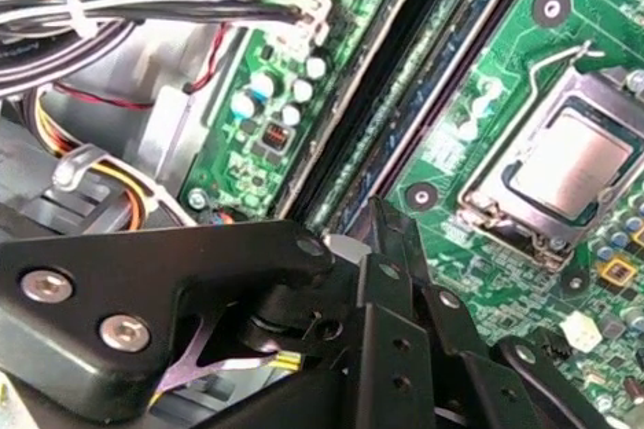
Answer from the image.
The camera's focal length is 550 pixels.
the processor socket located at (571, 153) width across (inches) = 3
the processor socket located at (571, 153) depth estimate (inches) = 7
